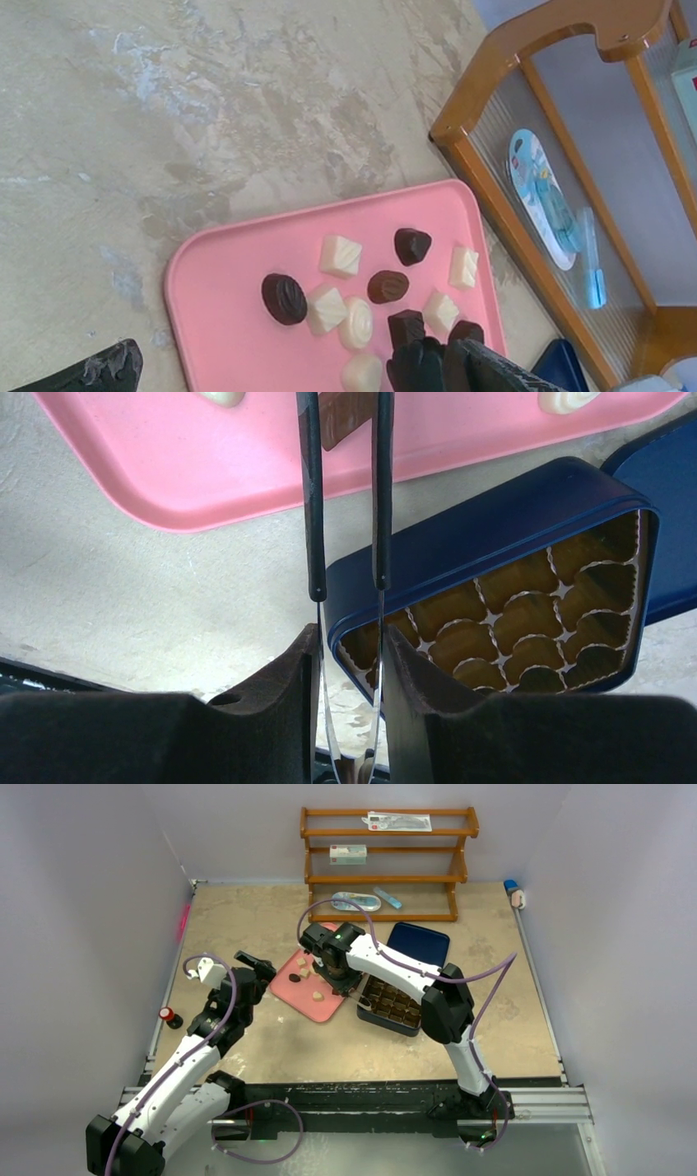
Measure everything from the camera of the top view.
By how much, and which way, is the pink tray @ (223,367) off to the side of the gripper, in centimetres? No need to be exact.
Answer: 6cm left
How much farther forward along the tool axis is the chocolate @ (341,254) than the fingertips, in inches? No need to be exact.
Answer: 6in
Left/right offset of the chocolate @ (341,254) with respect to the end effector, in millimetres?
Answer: 17mm right
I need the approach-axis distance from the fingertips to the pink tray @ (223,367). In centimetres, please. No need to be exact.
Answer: 8cm
